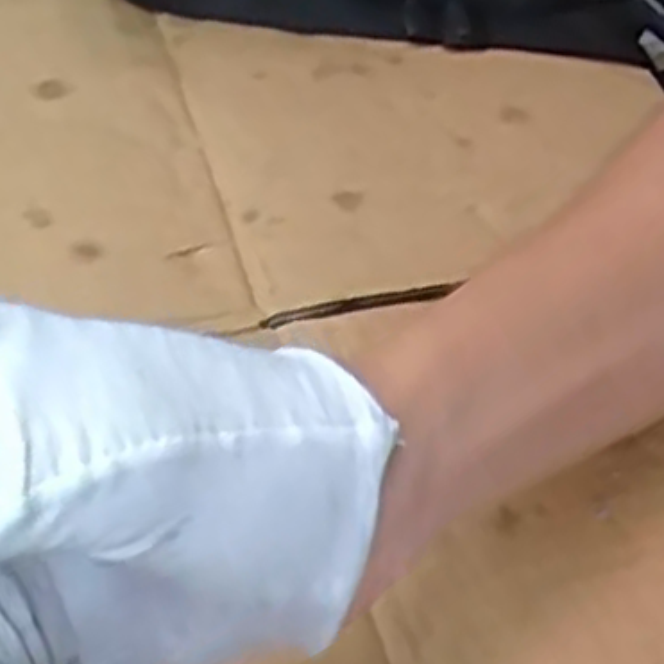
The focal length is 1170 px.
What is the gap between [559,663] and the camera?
0.989ft

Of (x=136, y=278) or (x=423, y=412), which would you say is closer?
(x=423, y=412)

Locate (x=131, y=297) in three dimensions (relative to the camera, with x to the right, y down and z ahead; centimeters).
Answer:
(-6.6, -1.1, 39.6)

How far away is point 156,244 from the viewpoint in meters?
0.416

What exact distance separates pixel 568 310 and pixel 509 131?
0.194 meters

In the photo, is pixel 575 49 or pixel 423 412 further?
pixel 575 49

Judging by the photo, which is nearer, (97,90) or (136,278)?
(136,278)

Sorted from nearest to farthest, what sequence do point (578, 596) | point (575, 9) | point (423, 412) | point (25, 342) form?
1. point (25, 342)
2. point (423, 412)
3. point (578, 596)
4. point (575, 9)

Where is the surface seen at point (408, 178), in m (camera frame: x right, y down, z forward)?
(0.029, -0.059, 0.443)

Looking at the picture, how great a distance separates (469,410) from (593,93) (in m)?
0.283

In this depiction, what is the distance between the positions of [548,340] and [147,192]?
20.2 centimetres

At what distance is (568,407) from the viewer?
28.2cm

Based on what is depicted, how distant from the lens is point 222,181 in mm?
440

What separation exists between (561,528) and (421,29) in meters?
0.264

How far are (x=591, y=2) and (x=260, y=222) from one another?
0.216 metres

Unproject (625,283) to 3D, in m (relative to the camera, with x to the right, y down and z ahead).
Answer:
(0.078, -0.013, 0.307)

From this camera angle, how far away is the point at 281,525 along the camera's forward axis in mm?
212

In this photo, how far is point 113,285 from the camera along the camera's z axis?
401 mm

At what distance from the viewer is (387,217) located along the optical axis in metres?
0.428

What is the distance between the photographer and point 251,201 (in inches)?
16.98

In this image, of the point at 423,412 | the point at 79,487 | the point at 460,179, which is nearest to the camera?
the point at 79,487

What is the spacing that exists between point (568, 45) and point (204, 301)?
241 mm

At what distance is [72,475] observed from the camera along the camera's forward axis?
0.190 m
